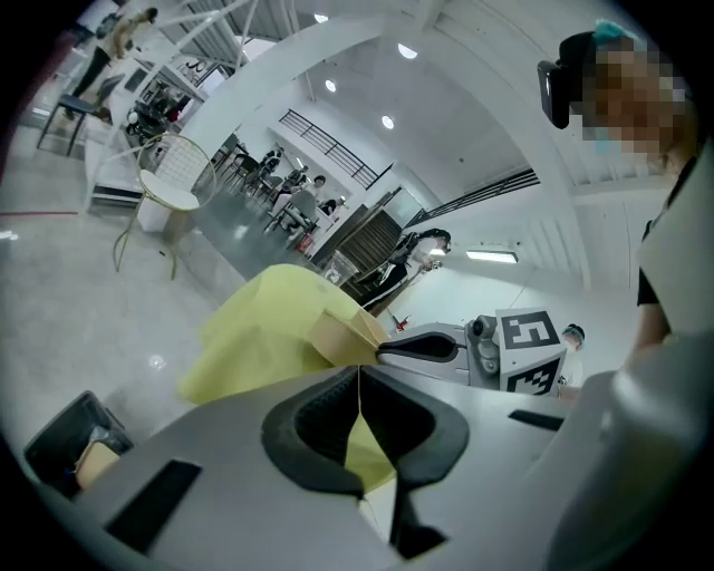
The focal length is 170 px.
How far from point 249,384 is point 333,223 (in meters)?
2.799

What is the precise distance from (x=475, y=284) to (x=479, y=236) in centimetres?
95.3

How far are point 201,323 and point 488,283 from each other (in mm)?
3945

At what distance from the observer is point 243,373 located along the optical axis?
198 mm

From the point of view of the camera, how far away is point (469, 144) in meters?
3.668

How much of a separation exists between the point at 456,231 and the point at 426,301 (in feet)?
5.886

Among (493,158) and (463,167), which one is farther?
(463,167)

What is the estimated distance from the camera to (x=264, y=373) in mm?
187

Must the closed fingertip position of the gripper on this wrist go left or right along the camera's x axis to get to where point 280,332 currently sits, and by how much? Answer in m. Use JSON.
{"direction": "left", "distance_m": 0.119}

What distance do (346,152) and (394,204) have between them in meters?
2.859

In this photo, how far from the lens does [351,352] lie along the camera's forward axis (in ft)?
0.637

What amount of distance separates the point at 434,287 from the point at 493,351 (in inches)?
172.62

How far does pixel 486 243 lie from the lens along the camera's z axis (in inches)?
108.36

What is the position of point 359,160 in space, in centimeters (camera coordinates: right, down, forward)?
(12.4, -492.4, 576.8)

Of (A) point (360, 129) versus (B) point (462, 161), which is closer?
(B) point (462, 161)

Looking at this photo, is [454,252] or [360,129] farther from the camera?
[360,129]

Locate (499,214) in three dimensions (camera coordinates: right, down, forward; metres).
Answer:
(2.093, -1.033, 1.943)

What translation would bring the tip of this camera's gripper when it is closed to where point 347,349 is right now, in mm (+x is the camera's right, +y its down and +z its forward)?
(-19, 24, 84)

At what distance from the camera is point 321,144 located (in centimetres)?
539.5

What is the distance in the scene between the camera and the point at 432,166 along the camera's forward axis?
5364 millimetres

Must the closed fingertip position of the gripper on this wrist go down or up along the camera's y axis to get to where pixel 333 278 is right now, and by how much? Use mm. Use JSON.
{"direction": "up", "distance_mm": 73}

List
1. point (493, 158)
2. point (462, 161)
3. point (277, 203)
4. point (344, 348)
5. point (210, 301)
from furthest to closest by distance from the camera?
point (462, 161) > point (493, 158) > point (277, 203) > point (210, 301) > point (344, 348)

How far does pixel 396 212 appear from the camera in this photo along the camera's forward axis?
6.578 meters

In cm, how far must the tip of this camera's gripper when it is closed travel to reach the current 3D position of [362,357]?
9.2

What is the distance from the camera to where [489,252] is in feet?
7.744

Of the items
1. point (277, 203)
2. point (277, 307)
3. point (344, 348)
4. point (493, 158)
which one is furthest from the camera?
point (493, 158)

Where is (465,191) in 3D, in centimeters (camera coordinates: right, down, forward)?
(408.9, -351.8, 521.9)
